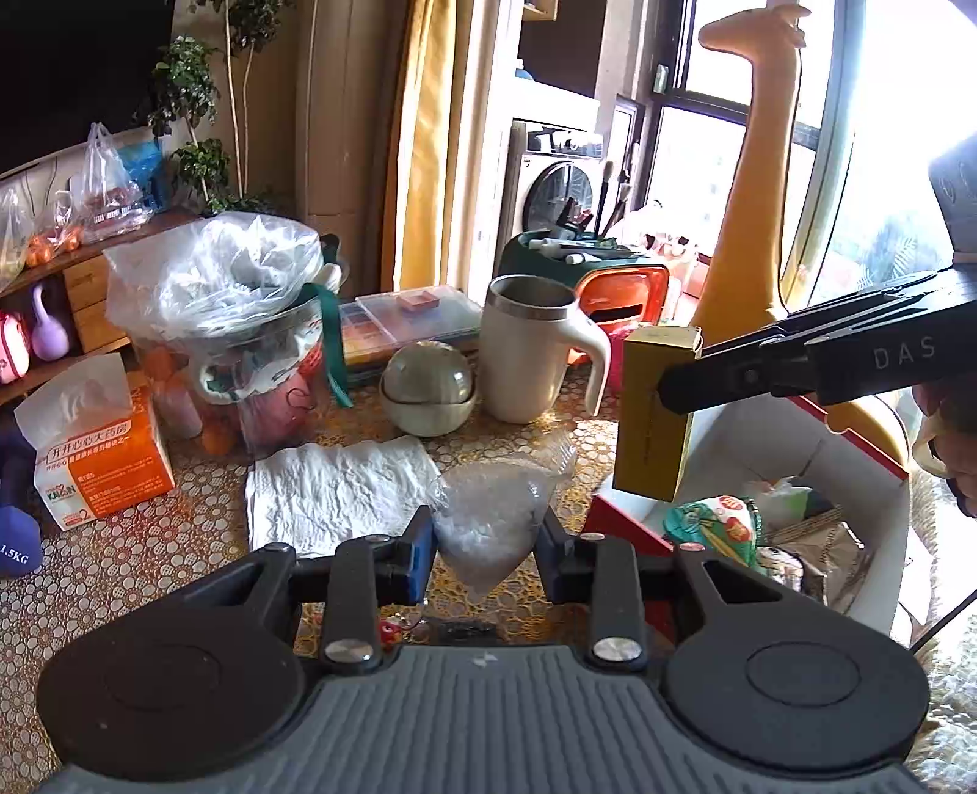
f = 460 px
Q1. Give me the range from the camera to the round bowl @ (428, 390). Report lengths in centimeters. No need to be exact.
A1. Somewhere near 40 cm.

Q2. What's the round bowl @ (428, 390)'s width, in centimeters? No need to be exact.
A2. I'd say 9 cm.

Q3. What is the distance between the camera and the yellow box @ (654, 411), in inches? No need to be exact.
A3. About 7 in from the camera.

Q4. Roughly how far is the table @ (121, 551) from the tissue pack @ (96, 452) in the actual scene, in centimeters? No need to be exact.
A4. 8 cm

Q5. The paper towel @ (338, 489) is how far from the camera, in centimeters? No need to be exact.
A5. Around 37 cm.

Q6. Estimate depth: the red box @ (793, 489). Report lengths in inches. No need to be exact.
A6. Estimated at 13 in.

